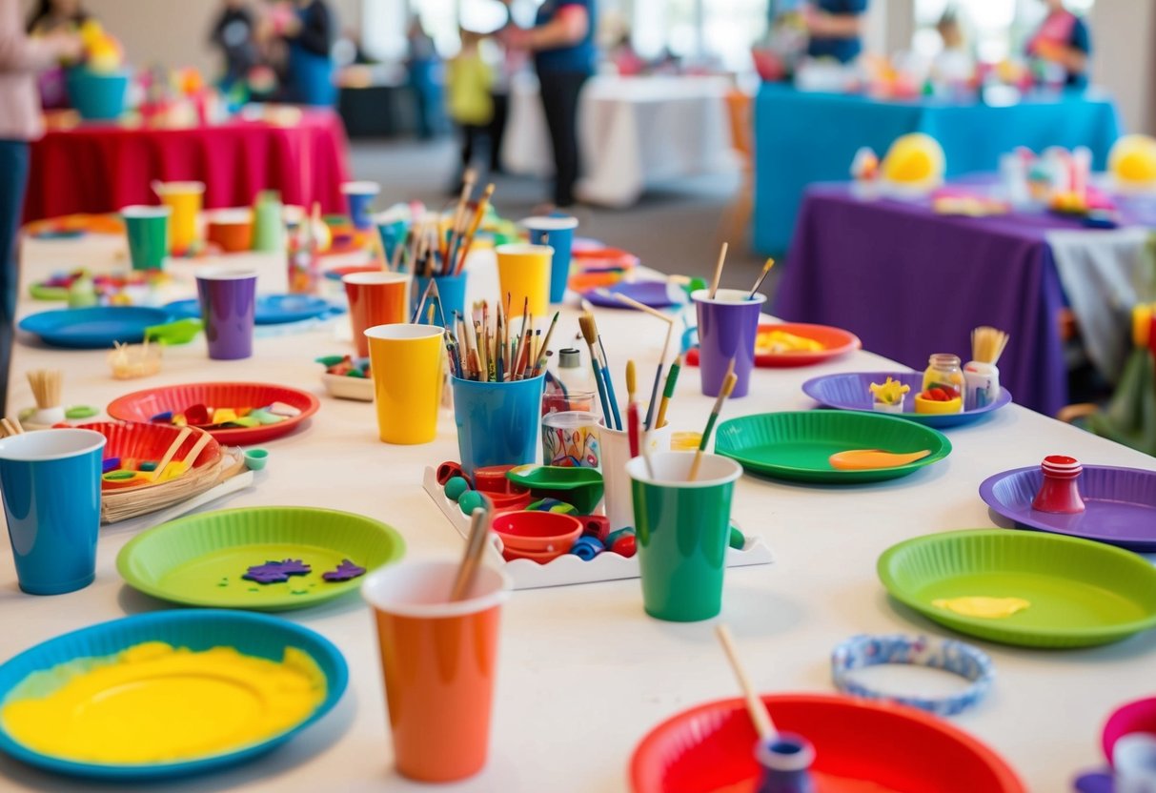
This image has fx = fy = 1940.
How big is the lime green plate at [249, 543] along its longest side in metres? 0.22
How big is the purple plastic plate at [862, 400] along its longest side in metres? 0.21
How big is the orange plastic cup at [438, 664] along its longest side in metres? 0.13
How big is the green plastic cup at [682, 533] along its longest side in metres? 0.12
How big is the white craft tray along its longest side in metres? 0.26
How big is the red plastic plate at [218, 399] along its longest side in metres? 0.20
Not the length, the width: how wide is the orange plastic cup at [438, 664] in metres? 0.07
